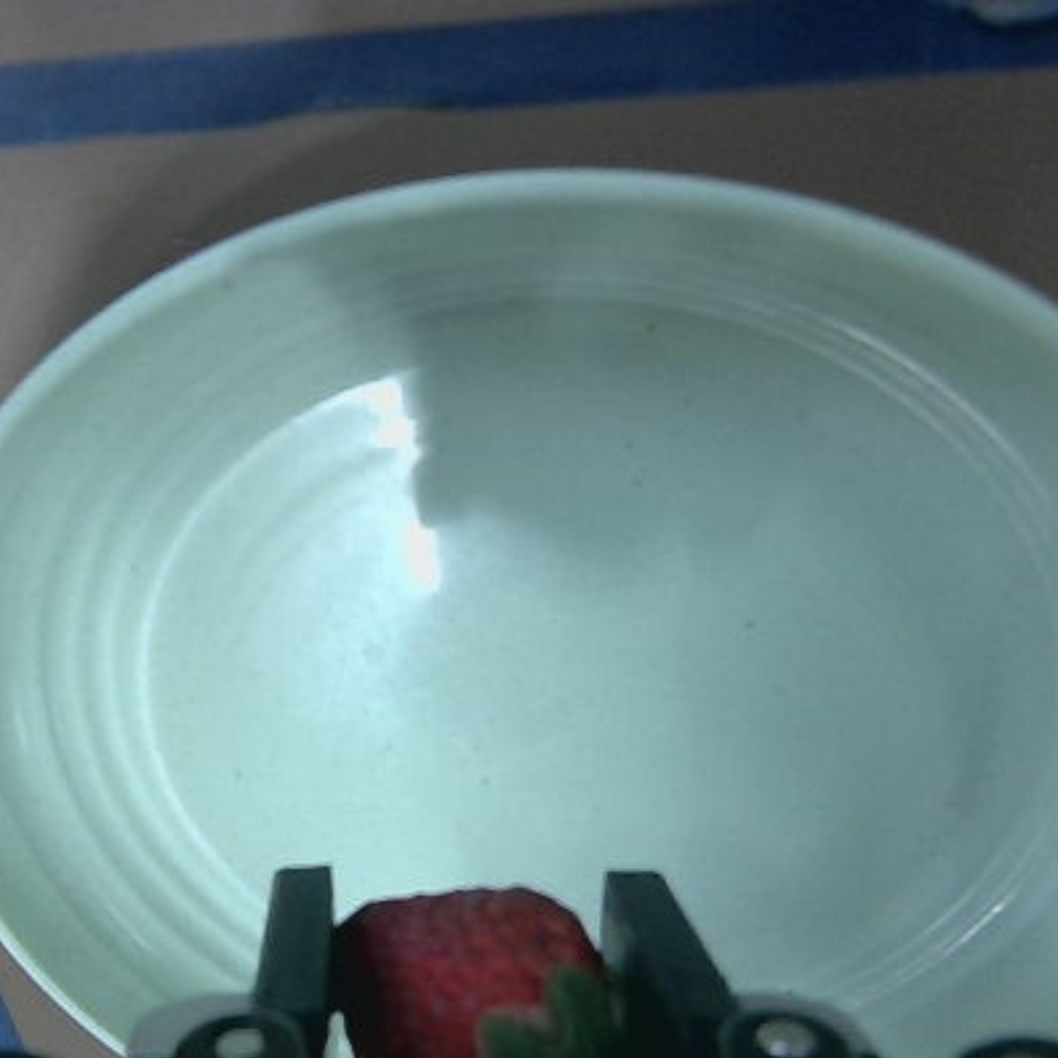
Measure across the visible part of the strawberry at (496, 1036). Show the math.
Real span ~ 2.7 cm
Edges: (352, 1044), (615, 1031)
Span in the image = sqrt((615 - 352)**2 + (1044 - 1031)**2) = 263 px
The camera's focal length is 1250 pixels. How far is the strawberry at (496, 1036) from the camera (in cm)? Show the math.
Distance from the camera = focal length * real span / span in the image = 1250 * 2.7 / 263 = 12.8 cm
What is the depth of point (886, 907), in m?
0.21
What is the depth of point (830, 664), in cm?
18.1
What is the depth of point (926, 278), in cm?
13.0
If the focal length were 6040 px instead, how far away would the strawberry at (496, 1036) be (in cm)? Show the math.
Distance from the camera = focal length * real span / span in the image = 6040 * 2.7 / 263 = 62.0 cm
